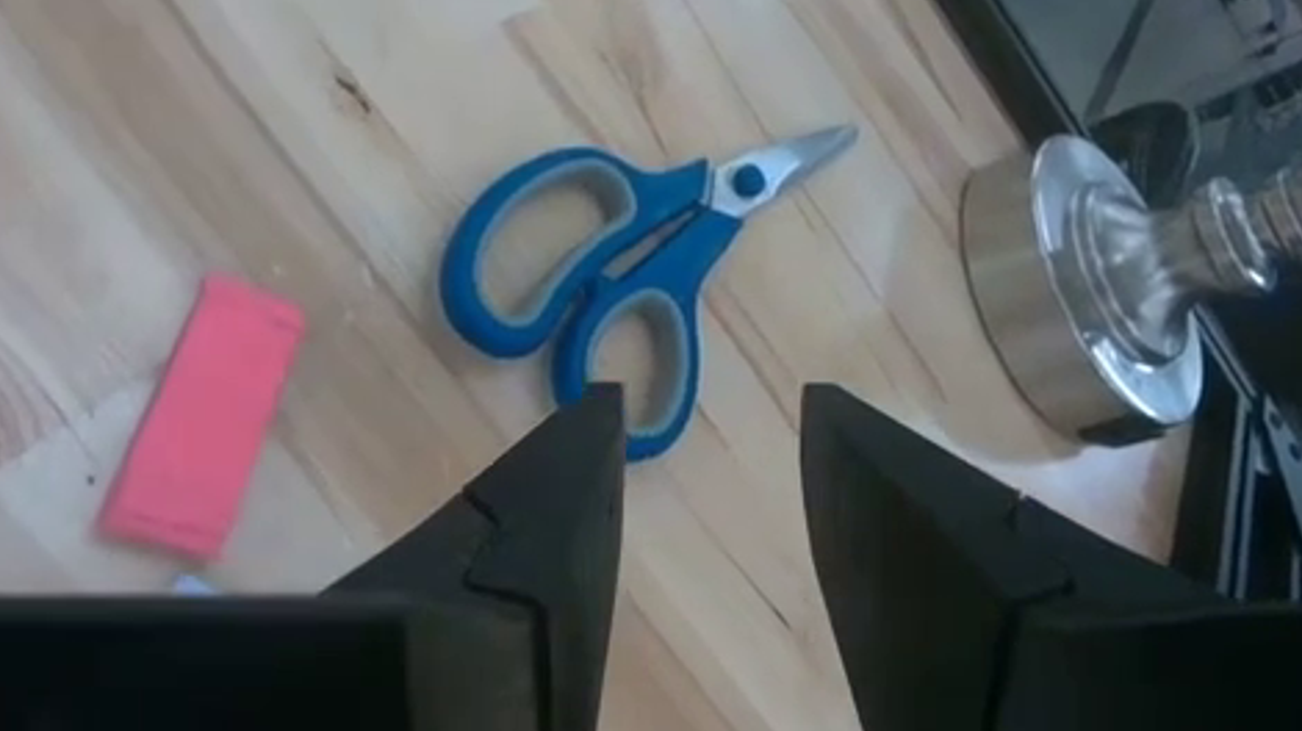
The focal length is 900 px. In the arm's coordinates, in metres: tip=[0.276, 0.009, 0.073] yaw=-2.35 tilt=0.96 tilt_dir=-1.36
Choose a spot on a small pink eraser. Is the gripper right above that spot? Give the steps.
Small pink eraser: at (173, 502)
Going straight down, the gripper lands at: (387, 497)
Error right in the picture ≈ -0.040 m
Error up in the picture ≈ -0.005 m
Picture right, in the arm's axes = (cos(yaw), sin(yaw)) = (cos(-2.35), sin(-2.35)) = (-0.703, -0.711)
Picture up, in the arm's axes = (-sin(yaw), cos(yaw)) = (0.711, -0.703)
Move = error right * picture right + error up * picture up = -0.040 * (-0.703, -0.711) + (-0.005) * (0.711, -0.703) = (0.025, 0.032) m
Target = tip + move = (0.276, 0.009) + (0.025, 0.032) = (0.301, 0.041) m
Length of the move = sqrt(0.025^2 + 0.032^2) = 0.041 m
Lined up (within 0.02 m)? 0.041 >= 0.02, so no
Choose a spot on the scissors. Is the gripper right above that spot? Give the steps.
Scissors: at (691, 200)
Going straight down, the gripper lands at: (387, 497)
Error right in the picture ≈ 0.078 m
Error up in the picture ≈ 0.087 m
Picture right, in the arm's axes = (cos(yaw), sin(yaw)) = (cos(-2.35), sin(-2.35)) = (-0.703, -0.711)
Picture up, in the arm's axes = (-sin(yaw), cos(yaw)) = (0.711, -0.703)
Move = error right * picture right + error up * picture up = 0.078 * (-0.703, -0.711) + 0.087 * (0.711, -0.703) = (0.007, -0.117) m
Target = tip + move = (0.276, 0.009) + (0.007, -0.117) = (0.283, -0.108) m
Length of the move = sqrt(0.007^2 + (-0.117)^2) = 0.117 m
Lined up (within 0.02 m)? 0.117 >= 0.02, so no
